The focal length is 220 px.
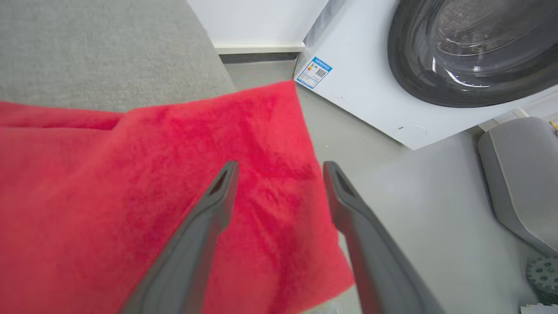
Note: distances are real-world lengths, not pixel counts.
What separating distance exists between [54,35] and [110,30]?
0.036 meters

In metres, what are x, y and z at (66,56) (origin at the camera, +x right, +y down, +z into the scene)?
(-0.140, -0.064, 0.133)

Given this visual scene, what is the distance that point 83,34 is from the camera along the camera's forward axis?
0.146m

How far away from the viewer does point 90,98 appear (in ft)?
0.424

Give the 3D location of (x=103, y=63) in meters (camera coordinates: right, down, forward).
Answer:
(-0.122, -0.063, 0.144)

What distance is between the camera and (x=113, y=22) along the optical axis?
0.164 metres

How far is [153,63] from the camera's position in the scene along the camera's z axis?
0.166m

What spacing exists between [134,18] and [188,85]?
7.7 centimetres

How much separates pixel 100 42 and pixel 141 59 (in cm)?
2.8

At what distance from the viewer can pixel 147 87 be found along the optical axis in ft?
0.504

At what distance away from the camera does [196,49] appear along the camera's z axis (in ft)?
0.668

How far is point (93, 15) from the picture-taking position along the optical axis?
158 mm

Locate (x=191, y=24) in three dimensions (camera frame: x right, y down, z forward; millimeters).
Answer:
(-89, -134, 217)

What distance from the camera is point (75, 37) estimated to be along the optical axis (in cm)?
14.2

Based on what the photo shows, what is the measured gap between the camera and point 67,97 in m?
0.123
